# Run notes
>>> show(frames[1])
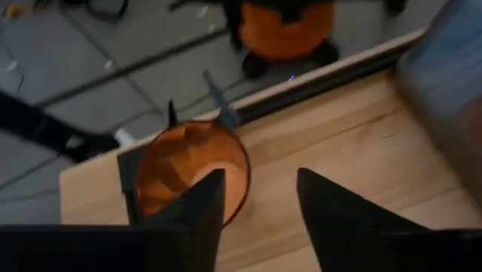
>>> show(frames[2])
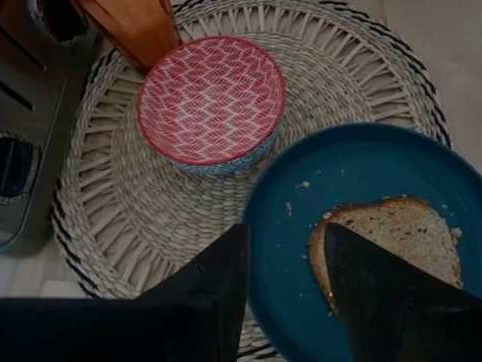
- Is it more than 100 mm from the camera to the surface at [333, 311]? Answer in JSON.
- {"answer": true}
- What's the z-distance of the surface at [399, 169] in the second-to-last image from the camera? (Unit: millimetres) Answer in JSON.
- {"answer_mm": 303}
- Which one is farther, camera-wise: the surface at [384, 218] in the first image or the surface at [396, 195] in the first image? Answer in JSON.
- {"answer": "surface at [396, 195] in the first image"}
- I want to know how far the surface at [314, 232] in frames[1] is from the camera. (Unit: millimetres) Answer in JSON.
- {"answer_mm": 88}
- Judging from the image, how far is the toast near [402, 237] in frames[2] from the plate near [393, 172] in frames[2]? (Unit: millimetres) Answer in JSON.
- {"answer_mm": 55}
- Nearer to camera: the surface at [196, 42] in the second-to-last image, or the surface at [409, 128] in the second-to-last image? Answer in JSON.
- {"answer": "surface at [409, 128] in the second-to-last image"}
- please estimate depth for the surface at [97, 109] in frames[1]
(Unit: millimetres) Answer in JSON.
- {"answer_mm": 1475}
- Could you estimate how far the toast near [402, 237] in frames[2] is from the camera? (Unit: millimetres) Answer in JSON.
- {"answer_mm": 244}
